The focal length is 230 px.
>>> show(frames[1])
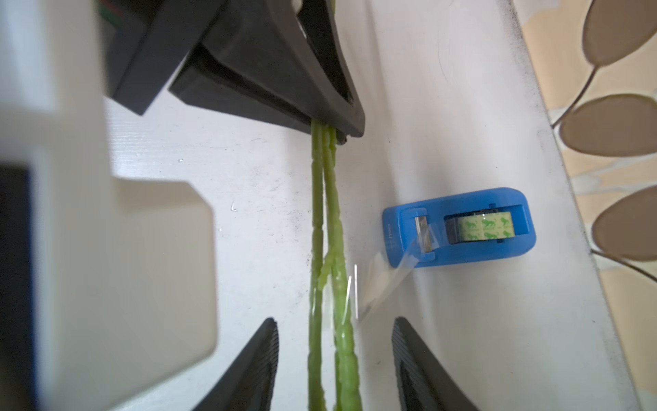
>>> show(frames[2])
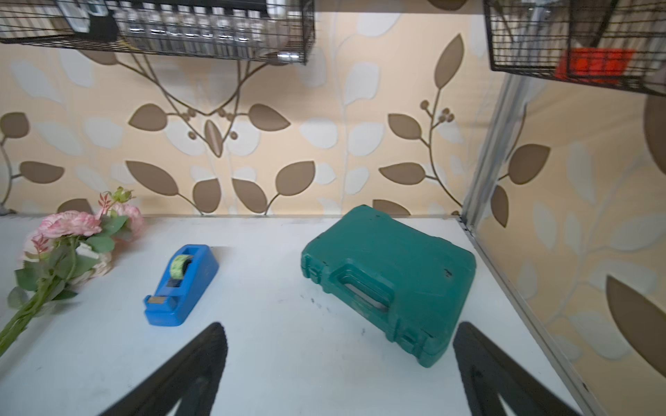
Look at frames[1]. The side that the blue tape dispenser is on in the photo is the right.
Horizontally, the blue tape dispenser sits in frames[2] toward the left.
